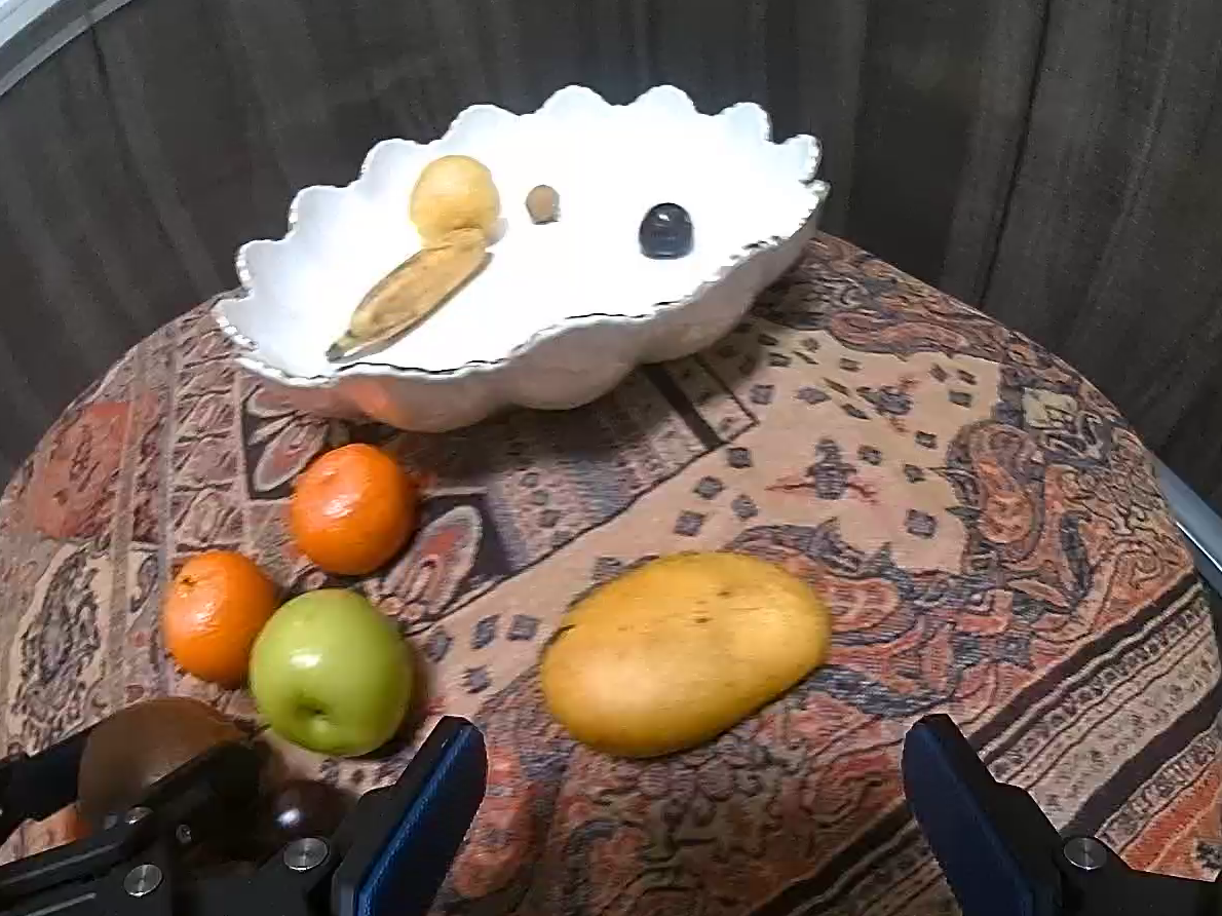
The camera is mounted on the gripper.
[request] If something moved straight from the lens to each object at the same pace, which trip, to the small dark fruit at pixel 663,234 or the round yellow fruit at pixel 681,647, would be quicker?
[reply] the round yellow fruit
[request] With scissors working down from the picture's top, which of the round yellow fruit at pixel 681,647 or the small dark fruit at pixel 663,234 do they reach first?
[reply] the small dark fruit
